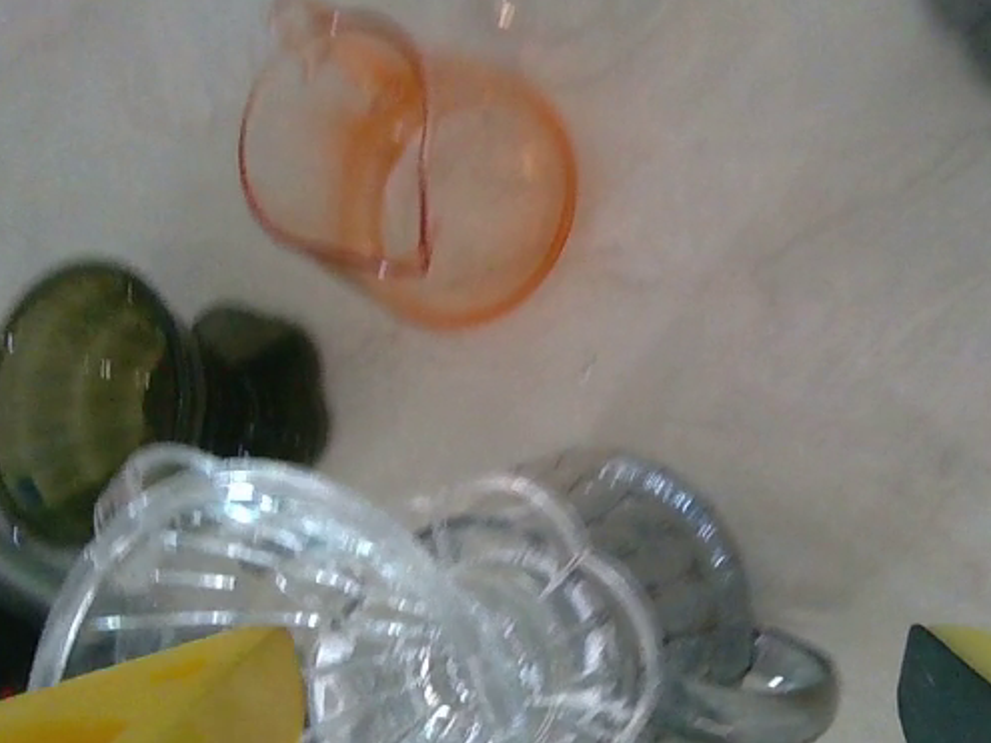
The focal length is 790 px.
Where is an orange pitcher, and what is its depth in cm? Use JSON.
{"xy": [419, 171], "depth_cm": 33.2}
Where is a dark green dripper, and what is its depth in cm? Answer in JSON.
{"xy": [99, 375], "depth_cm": 32.2}
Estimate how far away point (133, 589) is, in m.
0.146
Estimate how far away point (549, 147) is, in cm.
31.0
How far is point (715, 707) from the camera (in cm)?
18.4
